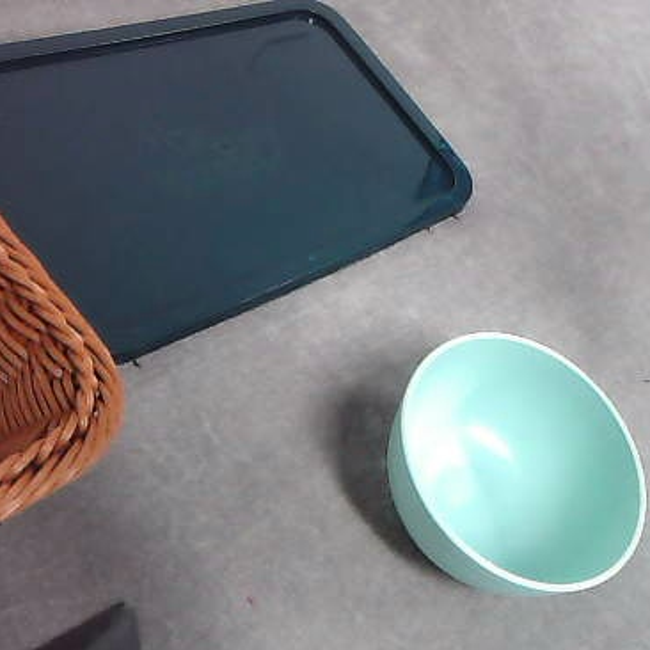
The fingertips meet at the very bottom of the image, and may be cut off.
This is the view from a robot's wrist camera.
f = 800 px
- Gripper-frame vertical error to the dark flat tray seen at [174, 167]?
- Up 2.0 in.
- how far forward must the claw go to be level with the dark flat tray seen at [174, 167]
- 12.0 in.
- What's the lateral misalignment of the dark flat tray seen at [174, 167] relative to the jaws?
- Left 5.0 in.
